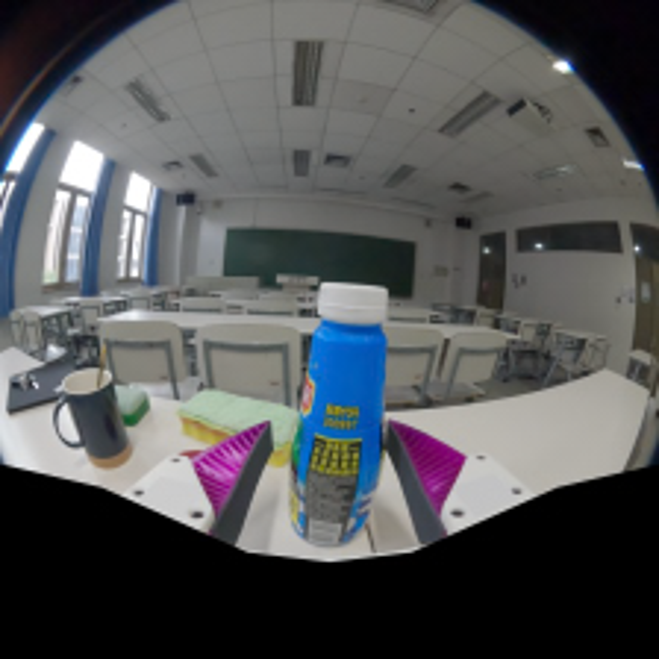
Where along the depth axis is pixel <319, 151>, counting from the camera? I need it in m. 3.35 m
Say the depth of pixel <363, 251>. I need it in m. 6.15 m
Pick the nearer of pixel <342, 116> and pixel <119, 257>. Pixel <342, 116>
